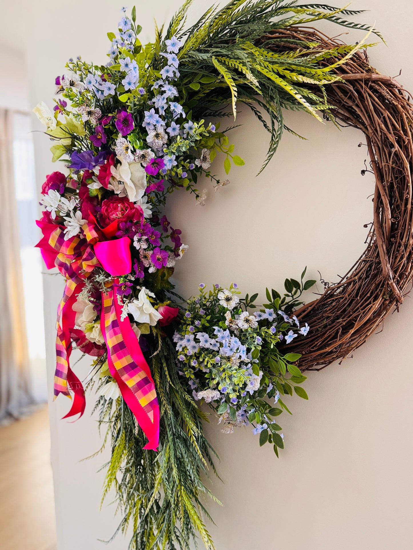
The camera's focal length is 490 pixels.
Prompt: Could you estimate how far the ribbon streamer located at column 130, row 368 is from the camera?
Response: ~68 cm

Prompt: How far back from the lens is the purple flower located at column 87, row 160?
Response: ~68 cm

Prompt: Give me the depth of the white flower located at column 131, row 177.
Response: ~67 cm

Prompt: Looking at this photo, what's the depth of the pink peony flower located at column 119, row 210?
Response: ~69 cm

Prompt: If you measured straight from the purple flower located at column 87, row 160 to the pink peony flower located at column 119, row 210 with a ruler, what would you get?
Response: ~8 cm

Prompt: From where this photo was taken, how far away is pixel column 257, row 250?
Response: ~72 cm

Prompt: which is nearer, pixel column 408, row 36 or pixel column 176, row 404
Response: pixel column 408, row 36

